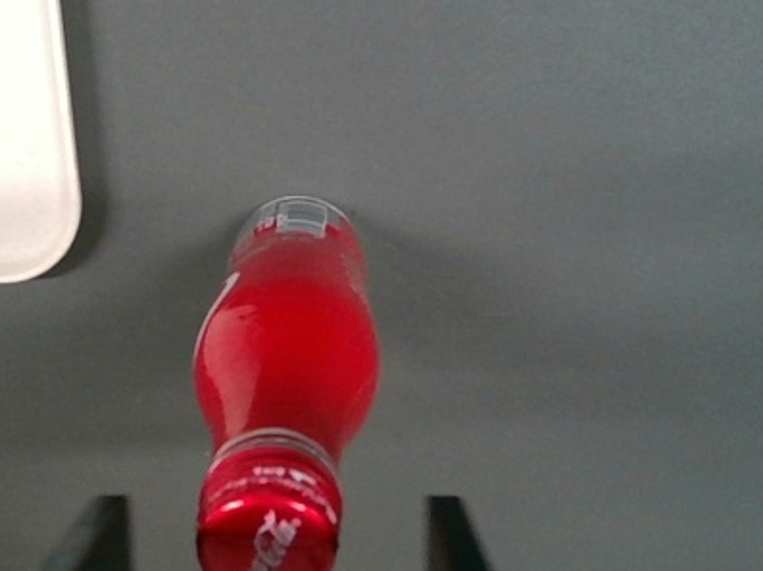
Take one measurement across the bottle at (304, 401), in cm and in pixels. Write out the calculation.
Real size ≈ 4.6 cm
Edge pixels: (198, 401), (373, 401)
Apparent size = 373 - 198 = 175 px
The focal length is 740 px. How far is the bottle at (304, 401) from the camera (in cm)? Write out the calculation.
Depth = focal length * real size / apparent size = 740 * 4.6 / 175 = 19.5 cm
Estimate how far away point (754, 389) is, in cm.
32.9
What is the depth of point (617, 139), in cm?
29.3
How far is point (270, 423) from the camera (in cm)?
15.4
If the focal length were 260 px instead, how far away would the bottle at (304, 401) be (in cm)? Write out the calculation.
Depth = focal length * real size / apparent size = 260 * 4.6 / 175 = 6.8 cm
